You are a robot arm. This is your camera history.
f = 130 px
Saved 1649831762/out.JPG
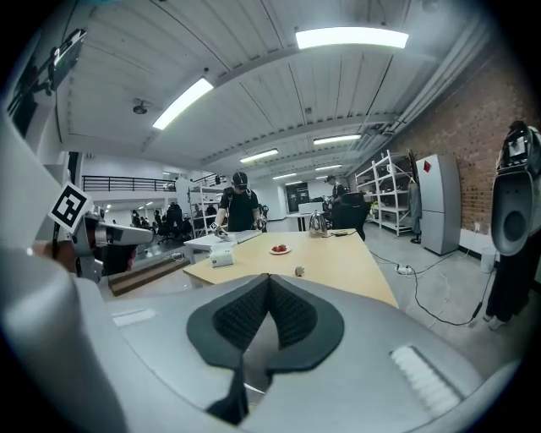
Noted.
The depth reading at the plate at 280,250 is 0.81 meters.
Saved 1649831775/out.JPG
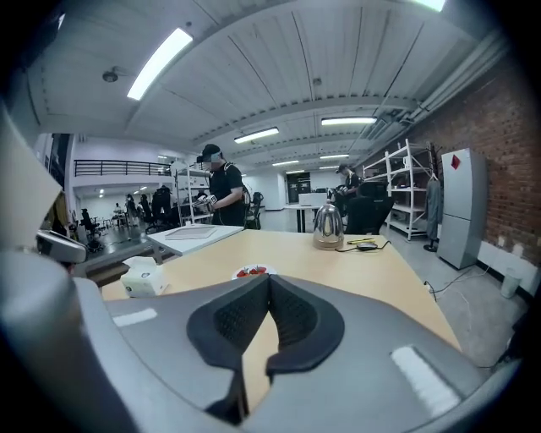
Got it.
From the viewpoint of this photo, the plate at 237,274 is 0.41 meters away.
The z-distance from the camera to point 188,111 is 1.86 meters.
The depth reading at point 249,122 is 2.49 meters.
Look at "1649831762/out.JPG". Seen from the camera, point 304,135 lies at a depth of 3.16 meters.
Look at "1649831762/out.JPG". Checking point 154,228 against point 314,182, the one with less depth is point 154,228.
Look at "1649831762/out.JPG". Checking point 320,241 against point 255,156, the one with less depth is point 320,241.
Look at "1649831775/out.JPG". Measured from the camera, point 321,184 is 4.83 meters away.
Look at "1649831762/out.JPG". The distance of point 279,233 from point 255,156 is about 2.76 meters.
